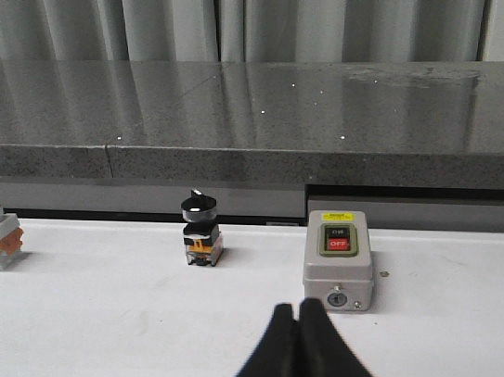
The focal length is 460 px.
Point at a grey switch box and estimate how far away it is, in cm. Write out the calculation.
Pixel: (337, 266)
Edge pixels: (304, 260), (371, 260)
Size in the image = 371 - 304 = 67 px
True size ≈ 5.6 cm
Depth = focal length * true size / size in the image = 460 * 5.6 / 67 = 38.4 cm
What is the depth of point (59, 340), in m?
0.370
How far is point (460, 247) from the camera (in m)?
0.489
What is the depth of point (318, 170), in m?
0.495
